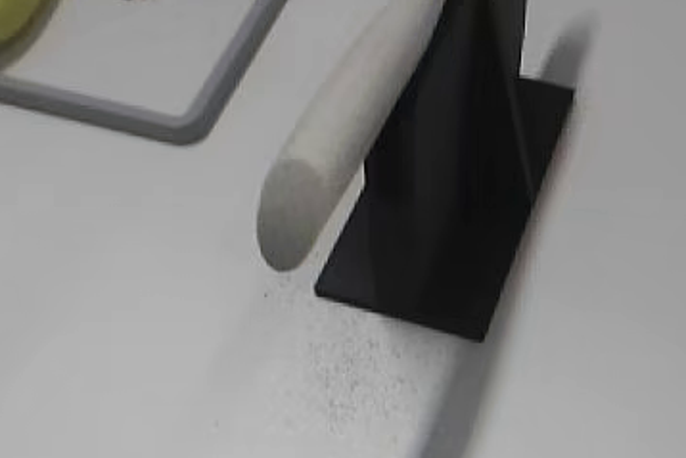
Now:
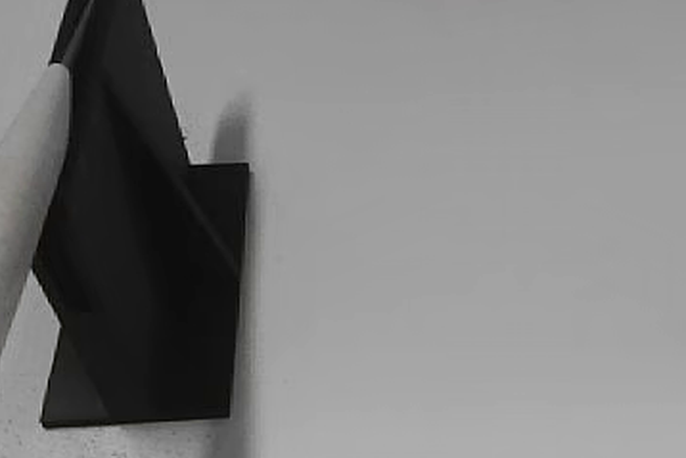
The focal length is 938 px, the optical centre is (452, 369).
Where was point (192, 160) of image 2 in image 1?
[522, 71]
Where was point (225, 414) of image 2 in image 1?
[479, 338]
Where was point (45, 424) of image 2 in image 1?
[317, 291]
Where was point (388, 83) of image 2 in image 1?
out of view
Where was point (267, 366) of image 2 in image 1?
[534, 302]
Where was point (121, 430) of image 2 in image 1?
[382, 320]
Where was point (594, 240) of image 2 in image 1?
out of view
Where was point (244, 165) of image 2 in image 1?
[570, 91]
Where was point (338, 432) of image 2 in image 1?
[584, 391]
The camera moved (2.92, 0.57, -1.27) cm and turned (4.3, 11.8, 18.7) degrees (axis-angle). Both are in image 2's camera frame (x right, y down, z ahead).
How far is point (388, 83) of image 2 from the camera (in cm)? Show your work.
Same point in image 1: out of view, so can't triangulate
Depth by eye ≈ 53.0 cm
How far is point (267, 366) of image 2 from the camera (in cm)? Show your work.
Same point in image 1: (534, 302)
Lens distortion: small
Corrected for the turn = (534, 302) rotated by (-4.3, -11.8, -18.7) degrees = (329, 380)
Parallax in x = 329 − 267 = 62 px
Pixels from centre = 329 − 452 = -123 px
Depth = (focal length × move right − pixels from centre × move ahead) / parallax = (938 × 2.92 − (-123) × (-1.27)) / 62 = (2738.96 − 156.21) / 62 = 2582.75 / 62 = 41.7 cm
